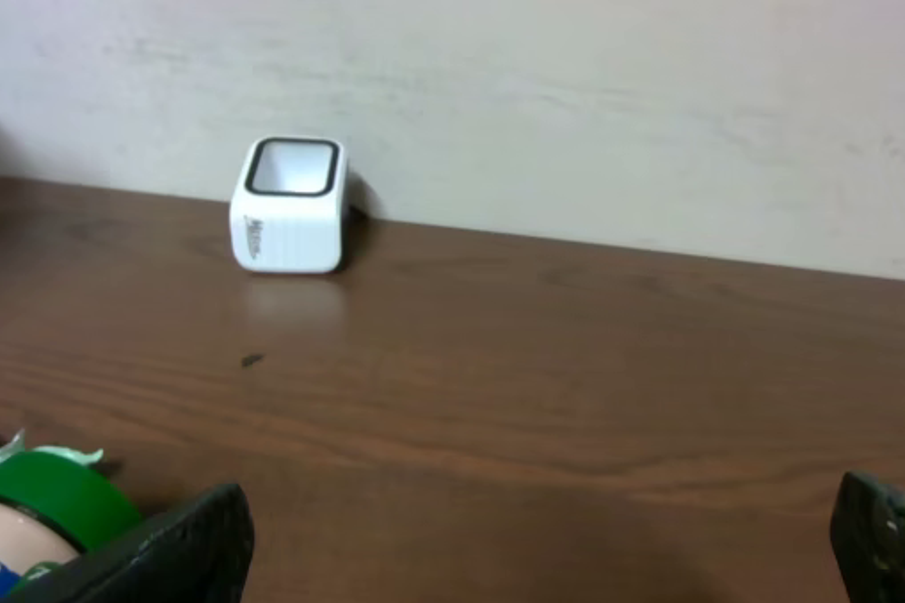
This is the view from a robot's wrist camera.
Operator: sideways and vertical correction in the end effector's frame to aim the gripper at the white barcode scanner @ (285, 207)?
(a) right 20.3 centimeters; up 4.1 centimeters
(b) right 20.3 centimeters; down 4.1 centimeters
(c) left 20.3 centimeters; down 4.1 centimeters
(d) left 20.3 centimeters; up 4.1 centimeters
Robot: (c) left 20.3 centimeters; down 4.1 centimeters
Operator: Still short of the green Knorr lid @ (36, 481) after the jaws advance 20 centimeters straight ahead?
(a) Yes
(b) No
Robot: (b) No
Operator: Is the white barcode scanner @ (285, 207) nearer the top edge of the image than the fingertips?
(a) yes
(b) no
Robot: (a) yes
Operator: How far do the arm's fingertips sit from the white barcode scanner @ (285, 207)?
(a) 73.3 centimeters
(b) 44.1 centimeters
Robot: (b) 44.1 centimeters
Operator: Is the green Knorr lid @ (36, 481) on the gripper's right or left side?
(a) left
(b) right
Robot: (a) left
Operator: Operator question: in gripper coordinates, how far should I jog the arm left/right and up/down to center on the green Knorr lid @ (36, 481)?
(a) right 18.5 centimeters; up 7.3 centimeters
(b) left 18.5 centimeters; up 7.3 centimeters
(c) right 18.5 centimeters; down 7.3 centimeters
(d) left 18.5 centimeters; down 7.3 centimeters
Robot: (d) left 18.5 centimeters; down 7.3 centimeters
